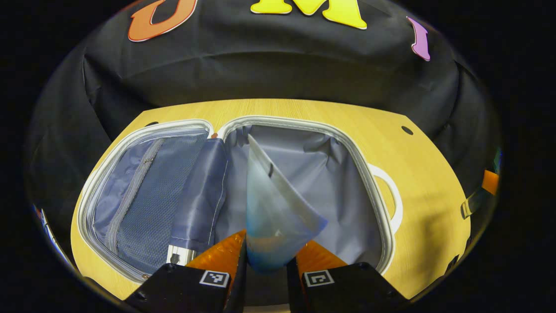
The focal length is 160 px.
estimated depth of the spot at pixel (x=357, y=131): 14.3 inches
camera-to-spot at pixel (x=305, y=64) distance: 14.8 inches
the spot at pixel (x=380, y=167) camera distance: 10.7 inches
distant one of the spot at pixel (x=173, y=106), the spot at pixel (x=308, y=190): The spot at pixel (x=173, y=106)
